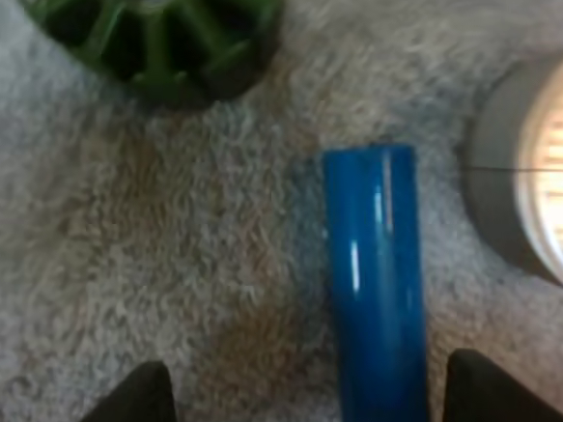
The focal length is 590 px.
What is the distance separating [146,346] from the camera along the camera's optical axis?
120 mm

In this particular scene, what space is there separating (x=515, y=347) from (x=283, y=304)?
1.96 inches

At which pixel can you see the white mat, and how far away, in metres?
(155, 247), 0.118 metres

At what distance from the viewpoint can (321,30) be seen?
4.60 inches

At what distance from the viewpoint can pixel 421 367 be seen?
108 millimetres

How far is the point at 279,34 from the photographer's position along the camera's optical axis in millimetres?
113

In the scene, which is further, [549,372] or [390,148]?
[549,372]

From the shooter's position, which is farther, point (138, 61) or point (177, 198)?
point (177, 198)

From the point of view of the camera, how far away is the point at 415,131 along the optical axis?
0.391 feet

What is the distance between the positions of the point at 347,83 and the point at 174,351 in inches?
2.54

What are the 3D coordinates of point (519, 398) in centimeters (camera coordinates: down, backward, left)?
(2.4, -7.6, -3.1)

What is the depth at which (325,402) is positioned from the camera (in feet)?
0.404

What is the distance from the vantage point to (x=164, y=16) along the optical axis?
0.079 metres

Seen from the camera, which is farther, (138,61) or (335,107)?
(335,107)

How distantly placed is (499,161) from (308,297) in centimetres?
4.6

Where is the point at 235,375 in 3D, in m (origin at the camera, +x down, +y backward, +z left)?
(0.034, -0.121, 0.010)

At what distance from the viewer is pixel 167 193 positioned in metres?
0.118

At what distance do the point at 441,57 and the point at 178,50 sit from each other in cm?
5.9
